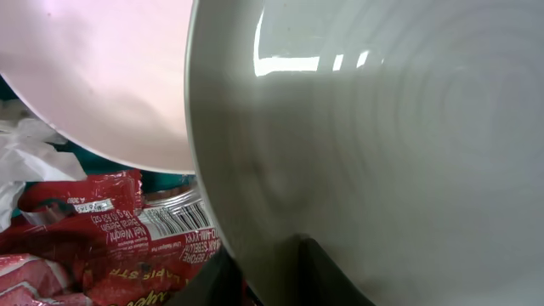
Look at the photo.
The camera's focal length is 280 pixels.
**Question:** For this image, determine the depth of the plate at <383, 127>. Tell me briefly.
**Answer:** The plate at <383, 127> lies at roughly 3.7 inches from the camera.

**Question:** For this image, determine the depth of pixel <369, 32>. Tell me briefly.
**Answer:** Pixel <369, 32> lies at roughly 3.5 inches from the camera.

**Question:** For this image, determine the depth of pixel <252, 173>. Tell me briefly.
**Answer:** Pixel <252, 173> lies at roughly 3.4 inches from the camera.

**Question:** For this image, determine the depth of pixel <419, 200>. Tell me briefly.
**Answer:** Pixel <419, 200> lies at roughly 3.9 inches from the camera.

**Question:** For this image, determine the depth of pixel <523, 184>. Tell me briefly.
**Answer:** Pixel <523, 184> lies at roughly 3.9 inches from the camera.

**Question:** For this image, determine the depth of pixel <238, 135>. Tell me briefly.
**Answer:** Pixel <238, 135> lies at roughly 3.3 inches from the camera.

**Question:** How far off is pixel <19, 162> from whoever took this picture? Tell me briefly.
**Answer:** The distance from the camera to pixel <19, 162> is 3.5 inches.

